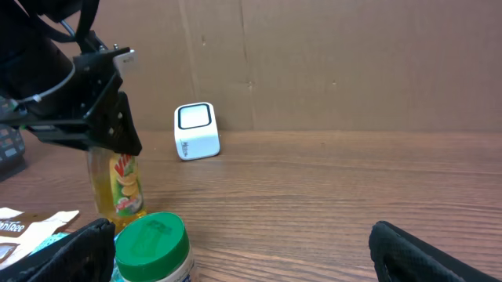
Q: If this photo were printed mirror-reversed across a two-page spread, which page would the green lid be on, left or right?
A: right
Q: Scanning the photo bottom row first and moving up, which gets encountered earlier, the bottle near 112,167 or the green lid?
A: the green lid
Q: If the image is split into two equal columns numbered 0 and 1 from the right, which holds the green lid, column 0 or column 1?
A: column 1
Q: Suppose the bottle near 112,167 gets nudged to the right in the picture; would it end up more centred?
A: yes
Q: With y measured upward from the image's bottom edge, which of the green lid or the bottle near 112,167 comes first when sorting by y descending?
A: the bottle
